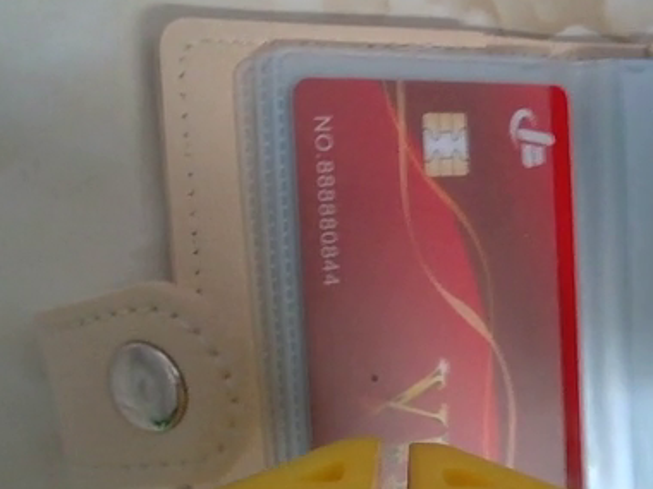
Depth estimate for the surface at (457, 64), please. No need to be exact.
about 0.12 m

How far into the scene is the surface at (160, 14), counting from the camera? No need to be exact.
about 0.10 m

Work out how far the surface at (413, 43) is from the camera's viewpoint. No need to be exact.
about 0.12 m

Not the pixel distance, the real one: how far is the surface at (16, 196) from the surface at (457, 64)? No need to be exact.
about 0.07 m

I'd like the distance from the camera to the surface at (170, 191). No need to be exact.
about 0.11 m

